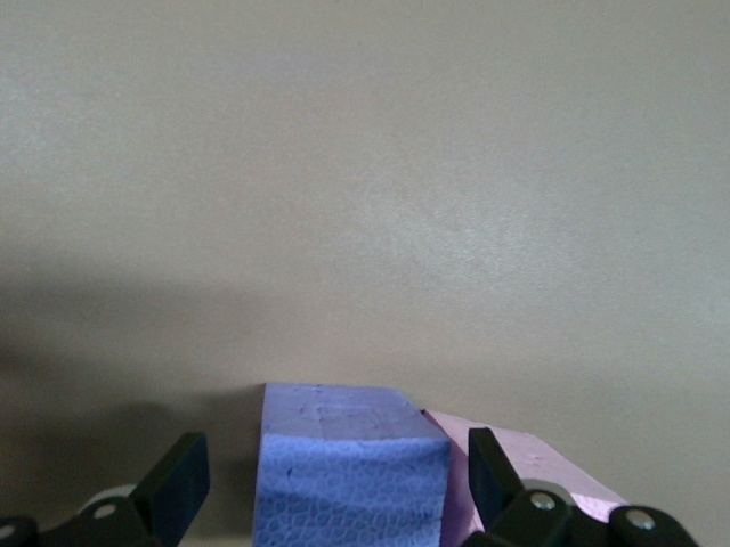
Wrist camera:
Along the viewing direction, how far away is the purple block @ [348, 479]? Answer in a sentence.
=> The camera is 5.2 inches from the purple block @ [348, 479].
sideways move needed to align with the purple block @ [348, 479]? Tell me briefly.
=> Probably 0.2 inches right.
